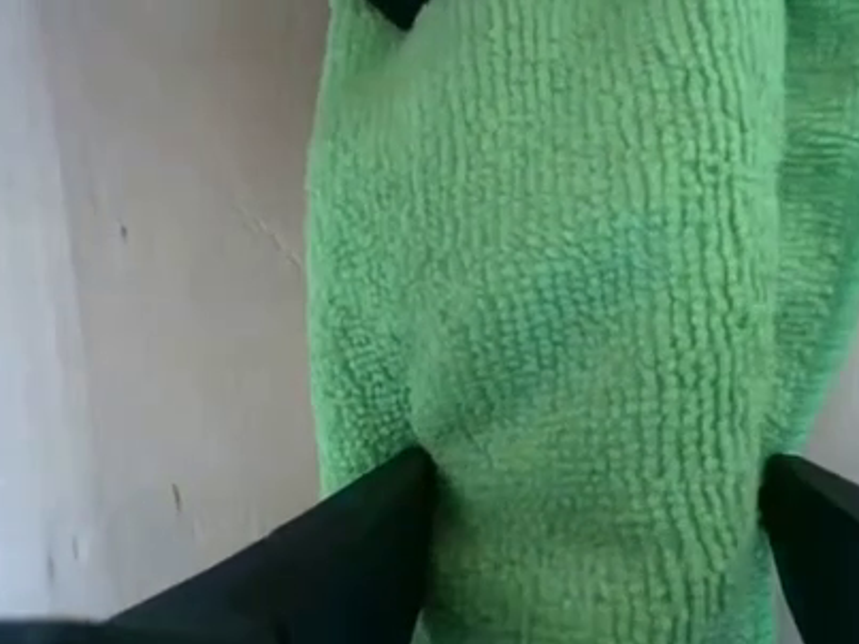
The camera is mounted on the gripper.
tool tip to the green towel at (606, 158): 5.1 centimeters
